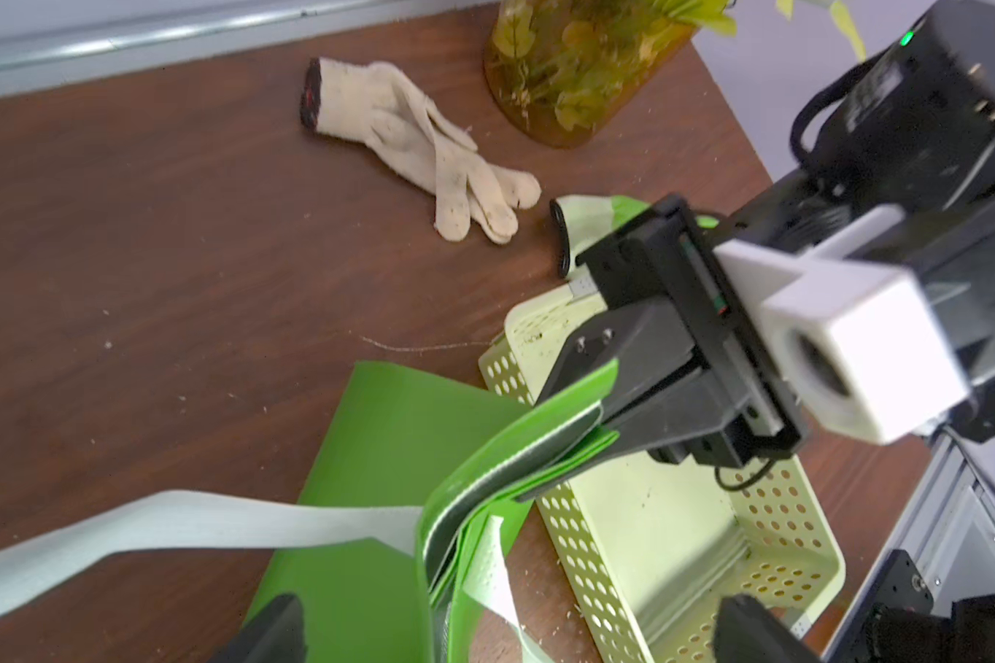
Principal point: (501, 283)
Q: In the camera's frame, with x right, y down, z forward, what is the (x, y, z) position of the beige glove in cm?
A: (-11.6, -17.0, 41.0)
